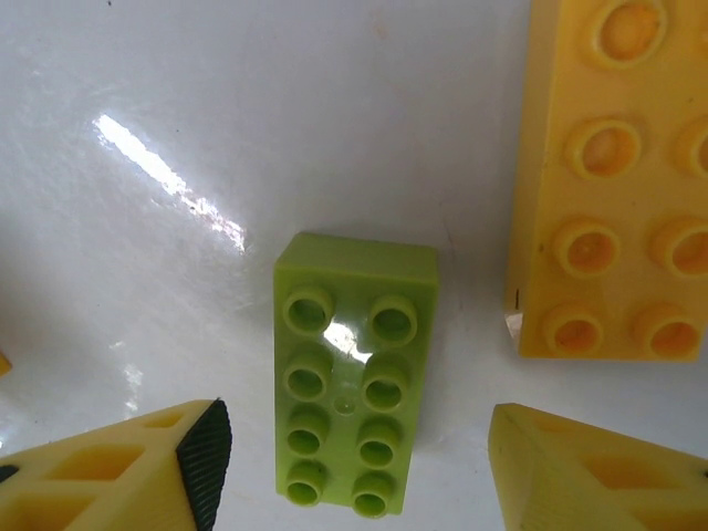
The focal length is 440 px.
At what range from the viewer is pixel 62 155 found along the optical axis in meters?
0.10

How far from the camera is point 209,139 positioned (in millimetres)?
95

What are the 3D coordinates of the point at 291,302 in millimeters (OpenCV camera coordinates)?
(-11, 7, 82)

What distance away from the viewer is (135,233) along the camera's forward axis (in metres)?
0.11

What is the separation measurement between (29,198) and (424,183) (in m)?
0.10

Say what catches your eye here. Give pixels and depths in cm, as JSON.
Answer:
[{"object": "orange brick", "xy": [614, 177], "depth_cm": 6.8}, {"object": "lime green two-by-four lego brick", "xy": [354, 404], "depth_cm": 9.3}]

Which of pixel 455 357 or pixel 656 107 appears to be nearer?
pixel 656 107

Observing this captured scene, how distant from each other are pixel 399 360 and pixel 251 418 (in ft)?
0.20

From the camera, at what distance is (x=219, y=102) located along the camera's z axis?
9.1 cm

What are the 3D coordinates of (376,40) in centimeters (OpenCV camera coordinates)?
(0.5, -4.3, 8.3)

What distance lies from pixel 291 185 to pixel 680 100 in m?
0.07

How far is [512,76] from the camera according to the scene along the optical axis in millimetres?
82

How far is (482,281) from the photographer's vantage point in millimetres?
99

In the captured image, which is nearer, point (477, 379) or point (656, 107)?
point (656, 107)

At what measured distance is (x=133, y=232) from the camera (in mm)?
106

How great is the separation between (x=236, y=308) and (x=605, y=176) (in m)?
0.09

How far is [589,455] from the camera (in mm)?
70

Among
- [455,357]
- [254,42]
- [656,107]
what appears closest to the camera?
[656,107]
